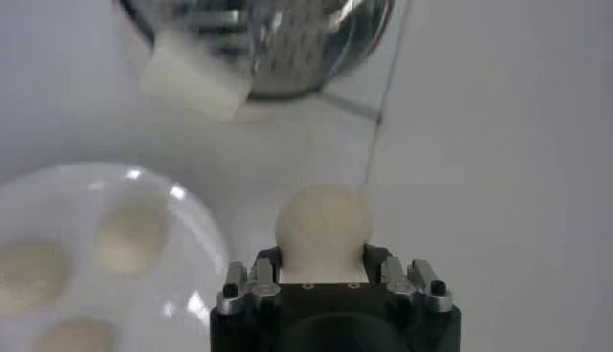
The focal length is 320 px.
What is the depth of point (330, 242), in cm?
22.7
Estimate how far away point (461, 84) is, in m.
0.73
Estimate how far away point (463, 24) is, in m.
0.74
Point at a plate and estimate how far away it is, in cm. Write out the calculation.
Pixel: (156, 303)
Endpoints: (114, 164), (114, 325)
Size in the image = 325 − 164 = 161 px
Physical size ≈ 20.5 cm
Distance = focal length × physical size / size in the image = 320 × 20.5 / 161 = 40.7 cm
